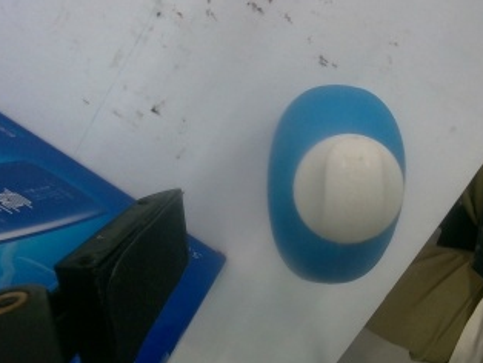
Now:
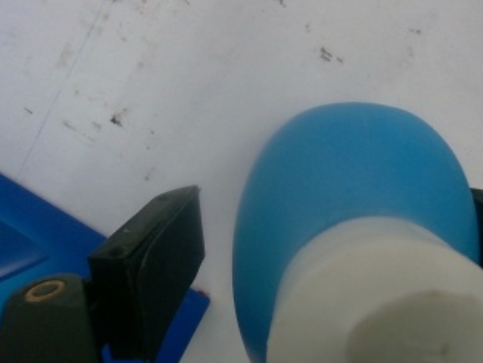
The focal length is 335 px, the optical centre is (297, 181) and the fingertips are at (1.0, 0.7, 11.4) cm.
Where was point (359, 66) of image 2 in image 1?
[349, 71]
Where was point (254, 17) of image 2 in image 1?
[267, 31]
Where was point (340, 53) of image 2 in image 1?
[335, 59]
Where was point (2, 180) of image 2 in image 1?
[63, 156]
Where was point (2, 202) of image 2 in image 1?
[67, 171]
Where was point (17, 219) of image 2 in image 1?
[80, 184]
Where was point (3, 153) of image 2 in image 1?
[64, 135]
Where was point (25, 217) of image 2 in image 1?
[85, 184]
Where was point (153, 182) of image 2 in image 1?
[183, 160]
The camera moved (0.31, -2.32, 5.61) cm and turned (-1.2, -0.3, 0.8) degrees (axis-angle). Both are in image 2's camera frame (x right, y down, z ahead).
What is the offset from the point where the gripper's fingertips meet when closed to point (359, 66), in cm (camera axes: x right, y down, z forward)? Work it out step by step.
Match in image 1: (349, 71)
Lens distortion: small
Corrected for the turn = (349, 71) rotated by (1.2, 0.3, -0.8) degrees = (350, 62)
Shift in x = 350 - 359 = -9 px, too small to triangulate
Depth ~ 21.8 cm
Right of the camera = (x - centre x) * depth / focal length = (359 - 297) * 21.8 / 335 = 4.0 cm
Down from the camera = (y - centre y) * depth / focal length = (66 - 181) * 21.8 / 335 = -7.5 cm
From the fingertips = (right, down, depth) - fingertips = (4.0, -7.5, 21.8) - (1.0, 0.7, 11.4) = (3.0, -8.2, 10.4) cm
Is that point where the fingertips would close? no
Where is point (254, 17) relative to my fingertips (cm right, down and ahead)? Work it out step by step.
Match in image 1: (267, 31)
Lens distortion: small, but the point shifts too little to triangulate reliably
Depth ~ 21.2 cm
Right of the camera = (x - centre x) * depth / focal length = (254 - 297) * 21.2 / 335 = -2.7 cm
Down from the camera = (y - centre y) * depth / focal length = (17 - 181) * 21.2 / 335 = -10.4 cm
From the fingertips = (right, down, depth) - fingertips = (-2.7, -10.4, 21.2) - (1.0, 0.7, 11.4) = (-3.7, -11.1, 9.8) cm
Is that point where the fingertips would close? no
